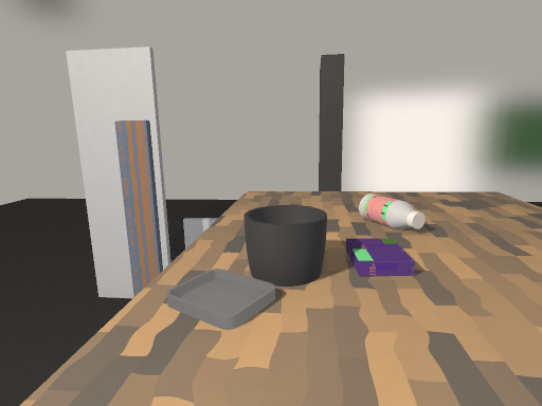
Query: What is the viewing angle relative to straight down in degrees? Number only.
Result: 78
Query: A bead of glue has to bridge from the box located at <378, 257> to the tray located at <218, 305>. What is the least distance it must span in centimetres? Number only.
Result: 12
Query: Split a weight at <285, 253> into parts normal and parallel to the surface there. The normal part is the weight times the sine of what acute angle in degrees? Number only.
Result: 4
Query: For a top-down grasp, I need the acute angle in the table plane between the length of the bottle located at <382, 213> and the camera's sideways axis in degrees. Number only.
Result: 66
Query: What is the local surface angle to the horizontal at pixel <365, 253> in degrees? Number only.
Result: 0
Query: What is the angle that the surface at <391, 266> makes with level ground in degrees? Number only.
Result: 87
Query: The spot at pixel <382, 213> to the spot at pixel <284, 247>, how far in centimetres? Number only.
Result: 31
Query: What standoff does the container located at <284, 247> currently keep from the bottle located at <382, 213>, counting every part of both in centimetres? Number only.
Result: 21
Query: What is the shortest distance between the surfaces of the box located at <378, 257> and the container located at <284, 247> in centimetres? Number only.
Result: 4
